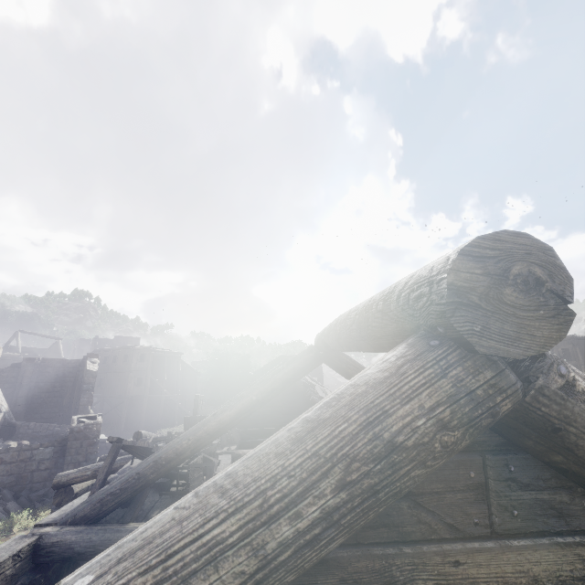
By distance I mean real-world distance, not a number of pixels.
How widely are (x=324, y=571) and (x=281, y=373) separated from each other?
4.60 metres

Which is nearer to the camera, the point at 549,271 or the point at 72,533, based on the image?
the point at 549,271

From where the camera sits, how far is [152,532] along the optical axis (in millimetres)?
972

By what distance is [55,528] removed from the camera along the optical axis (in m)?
4.57

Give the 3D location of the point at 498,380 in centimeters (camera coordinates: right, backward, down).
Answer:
(71, -100, 30)

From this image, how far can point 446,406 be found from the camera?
0.97 meters

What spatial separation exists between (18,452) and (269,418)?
1153 centimetres

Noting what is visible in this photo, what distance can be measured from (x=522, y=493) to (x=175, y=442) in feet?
17.5

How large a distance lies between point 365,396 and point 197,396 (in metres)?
19.2

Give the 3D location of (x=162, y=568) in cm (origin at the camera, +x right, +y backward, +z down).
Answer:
(-38, -86, 81)

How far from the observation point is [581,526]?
1151 millimetres

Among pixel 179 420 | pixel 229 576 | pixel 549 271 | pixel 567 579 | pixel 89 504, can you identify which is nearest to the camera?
pixel 229 576

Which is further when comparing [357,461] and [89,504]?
[89,504]

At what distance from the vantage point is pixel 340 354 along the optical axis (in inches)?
229

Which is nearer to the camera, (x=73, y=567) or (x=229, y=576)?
(x=229, y=576)

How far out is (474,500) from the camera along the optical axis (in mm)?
1131

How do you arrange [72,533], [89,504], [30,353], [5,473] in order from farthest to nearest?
[30,353]
[5,473]
[89,504]
[72,533]

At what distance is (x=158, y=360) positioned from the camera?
130ft

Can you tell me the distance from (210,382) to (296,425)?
5873 centimetres

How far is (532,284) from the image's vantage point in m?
1.00

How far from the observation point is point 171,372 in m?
41.1

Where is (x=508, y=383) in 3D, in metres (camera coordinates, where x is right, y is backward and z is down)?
(0.74, -1.01, 0.31)

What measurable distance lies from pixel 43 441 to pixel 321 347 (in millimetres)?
21479
